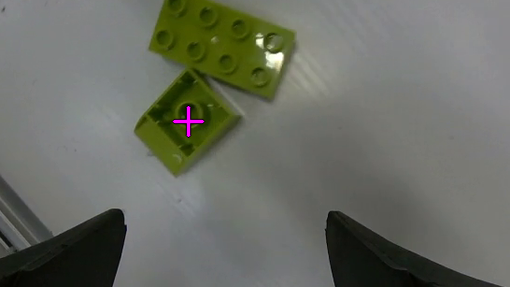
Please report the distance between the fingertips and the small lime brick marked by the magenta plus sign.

2.3 in

